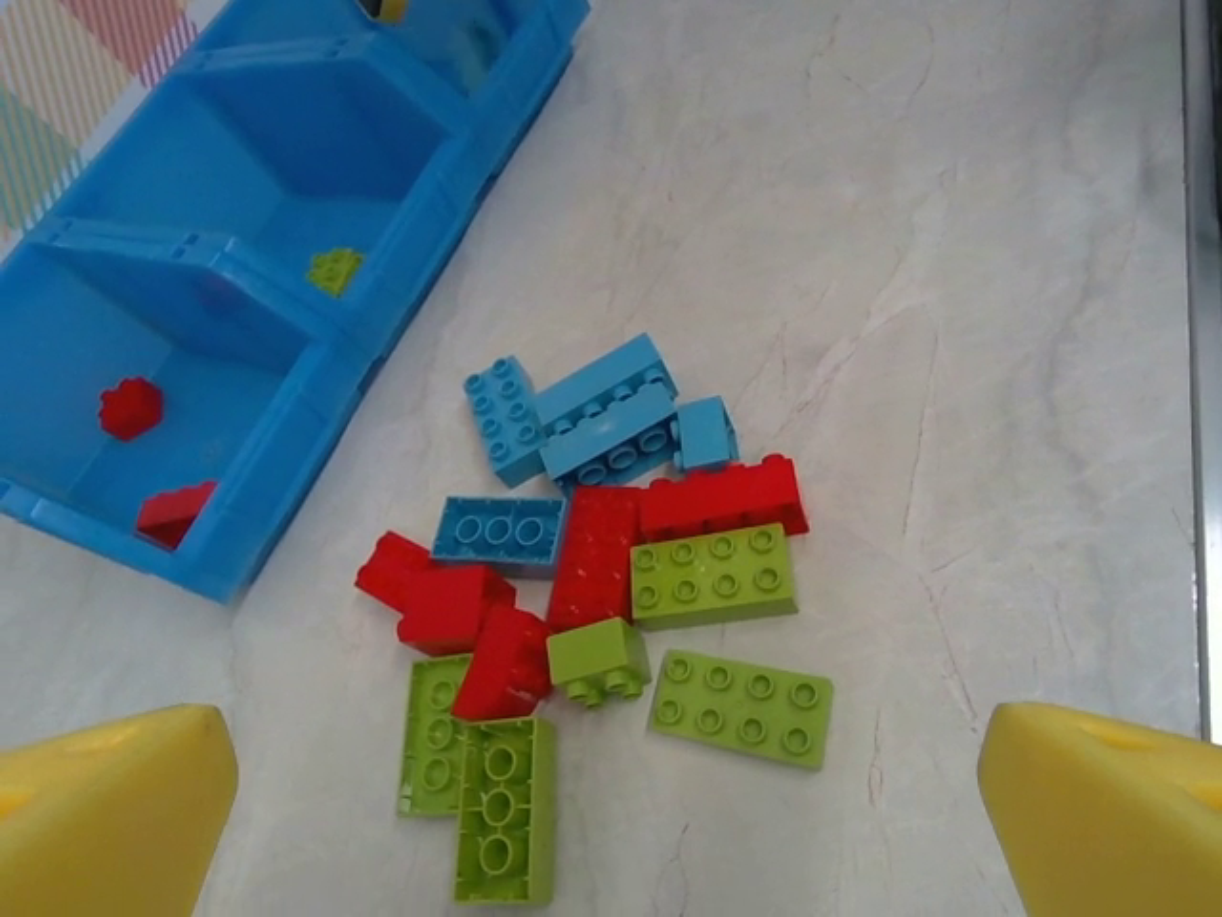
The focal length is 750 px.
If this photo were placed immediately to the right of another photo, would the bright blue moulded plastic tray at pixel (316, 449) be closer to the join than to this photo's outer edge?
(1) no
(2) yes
2
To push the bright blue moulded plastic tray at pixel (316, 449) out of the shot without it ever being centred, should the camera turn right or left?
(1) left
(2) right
2
